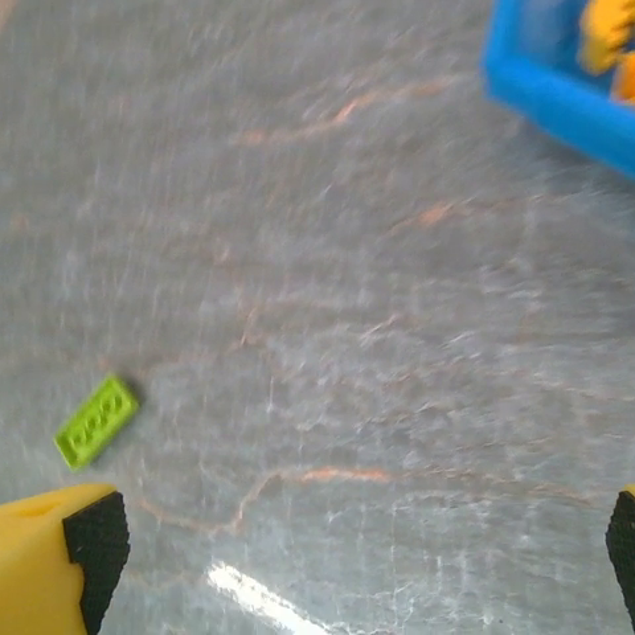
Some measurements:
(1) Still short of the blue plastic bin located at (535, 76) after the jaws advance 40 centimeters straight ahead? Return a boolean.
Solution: False
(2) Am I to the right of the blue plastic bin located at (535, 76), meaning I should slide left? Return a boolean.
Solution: False
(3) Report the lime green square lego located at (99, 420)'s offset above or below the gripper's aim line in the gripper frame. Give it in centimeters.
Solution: Down 15.5 centimeters.
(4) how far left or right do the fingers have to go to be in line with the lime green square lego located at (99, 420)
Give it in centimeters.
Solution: Left 18.8 centimeters.
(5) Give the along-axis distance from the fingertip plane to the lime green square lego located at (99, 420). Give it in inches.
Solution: 8.9 inches.
